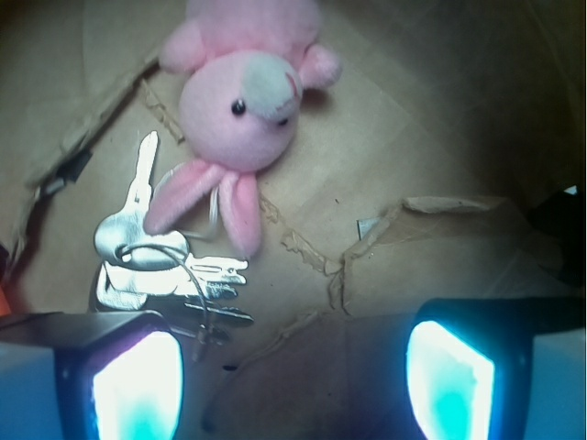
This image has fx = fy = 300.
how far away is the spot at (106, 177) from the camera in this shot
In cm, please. 11 cm from the camera.
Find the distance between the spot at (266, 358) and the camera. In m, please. Depth: 0.12 m.
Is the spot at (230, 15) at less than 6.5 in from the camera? yep
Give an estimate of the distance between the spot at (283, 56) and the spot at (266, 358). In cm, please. I get 11 cm.
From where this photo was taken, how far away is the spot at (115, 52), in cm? Around 11 cm.
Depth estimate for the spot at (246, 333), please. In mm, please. Depth: 119 mm.
